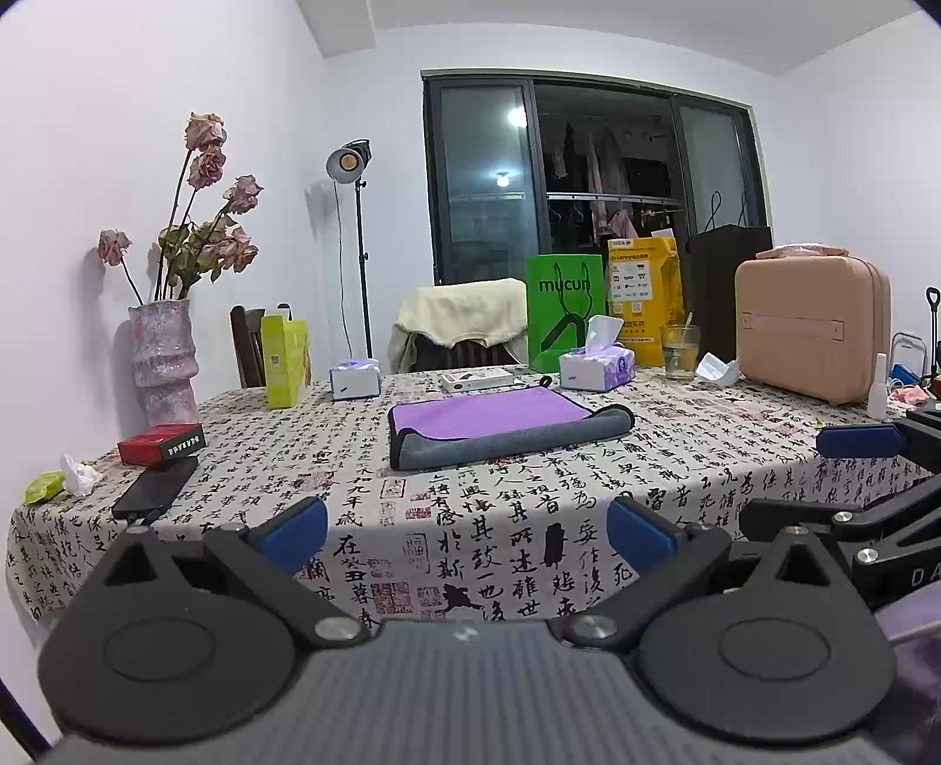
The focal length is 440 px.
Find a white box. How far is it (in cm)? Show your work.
Position in the image: (357, 378)
Edges: (330, 381), (381, 376)
Span in the image = sqrt((381 - 330)^2 + (381 - 376)^2) = 51 px
True span: about 10.3 cm
Depth = focal length * true span / span in the image = 440 * 10.3 / 51 = 88.9 cm
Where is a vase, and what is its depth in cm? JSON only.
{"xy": [164, 365], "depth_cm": 63.9}
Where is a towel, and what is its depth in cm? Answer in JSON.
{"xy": [485, 312], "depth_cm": 181.4}
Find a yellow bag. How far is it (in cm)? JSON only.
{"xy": [645, 290], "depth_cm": 95.4}
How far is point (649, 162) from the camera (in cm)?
338.0
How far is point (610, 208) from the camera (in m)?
3.267
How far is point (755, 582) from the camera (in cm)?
6.2
